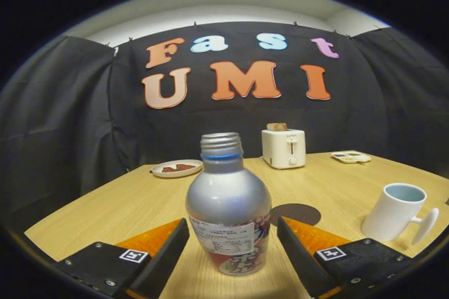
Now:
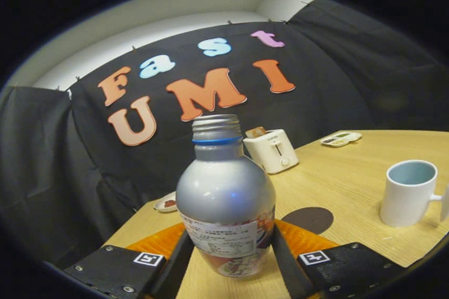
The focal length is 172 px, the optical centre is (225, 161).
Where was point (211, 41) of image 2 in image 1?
[271, 35]
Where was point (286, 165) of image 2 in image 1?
[293, 164]
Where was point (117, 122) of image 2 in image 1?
[149, 84]
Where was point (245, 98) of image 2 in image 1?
[279, 94]
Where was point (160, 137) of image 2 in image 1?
[185, 107]
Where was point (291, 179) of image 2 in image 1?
[293, 178]
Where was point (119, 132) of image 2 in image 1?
[148, 93]
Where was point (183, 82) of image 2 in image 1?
[228, 65]
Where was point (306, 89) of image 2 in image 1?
[339, 102]
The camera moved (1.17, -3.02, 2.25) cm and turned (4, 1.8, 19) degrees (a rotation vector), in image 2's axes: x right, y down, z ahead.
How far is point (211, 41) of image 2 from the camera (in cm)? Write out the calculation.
Same point in image 1: (271, 35)
Lens distortion: too large to triangulate
Depth: about 60.3 cm
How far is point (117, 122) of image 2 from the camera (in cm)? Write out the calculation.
Same point in image 1: (149, 84)
Lens distortion: too large to triangulate
Depth: about 67.0 cm
